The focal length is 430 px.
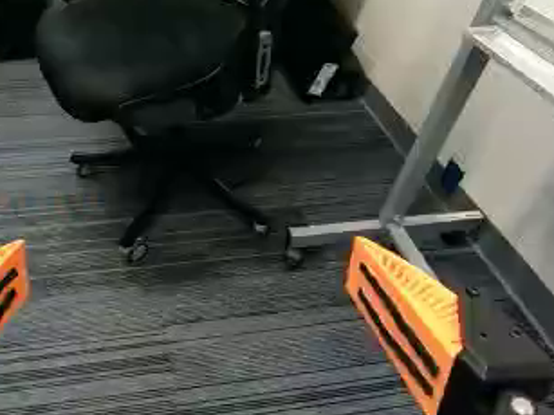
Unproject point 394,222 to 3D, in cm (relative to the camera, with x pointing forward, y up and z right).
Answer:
(120.5, -3.0, 28.9)

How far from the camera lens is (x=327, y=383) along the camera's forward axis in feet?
3.357

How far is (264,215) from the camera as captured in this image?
1.217 m

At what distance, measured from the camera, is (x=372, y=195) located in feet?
4.766

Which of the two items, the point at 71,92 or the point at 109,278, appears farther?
the point at 109,278

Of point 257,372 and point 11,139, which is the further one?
point 11,139

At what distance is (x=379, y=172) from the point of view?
60.33 inches

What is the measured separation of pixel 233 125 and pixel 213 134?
118 millimetres

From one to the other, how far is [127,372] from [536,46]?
38.28 inches

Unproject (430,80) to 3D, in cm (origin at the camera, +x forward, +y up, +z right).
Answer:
(145.1, 41.1, 47.2)

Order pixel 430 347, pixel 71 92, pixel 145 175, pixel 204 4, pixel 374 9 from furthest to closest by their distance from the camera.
pixel 374 9, pixel 145 175, pixel 204 4, pixel 71 92, pixel 430 347

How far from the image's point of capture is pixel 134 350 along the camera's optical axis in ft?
3.176

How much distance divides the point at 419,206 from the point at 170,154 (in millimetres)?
779

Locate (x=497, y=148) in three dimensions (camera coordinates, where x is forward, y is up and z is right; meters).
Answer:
(1.261, 0.164, 0.560)

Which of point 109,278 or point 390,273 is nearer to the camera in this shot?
point 390,273

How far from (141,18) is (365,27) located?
108.4 cm

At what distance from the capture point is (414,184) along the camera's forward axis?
1.102m

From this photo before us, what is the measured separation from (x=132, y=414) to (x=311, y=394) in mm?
378

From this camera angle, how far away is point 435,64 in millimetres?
1415

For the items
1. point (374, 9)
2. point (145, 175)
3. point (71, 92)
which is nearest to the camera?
point (71, 92)

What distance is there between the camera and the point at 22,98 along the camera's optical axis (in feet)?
4.899

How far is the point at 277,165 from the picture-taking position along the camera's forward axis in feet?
4.839

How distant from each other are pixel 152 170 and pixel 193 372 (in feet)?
2.103
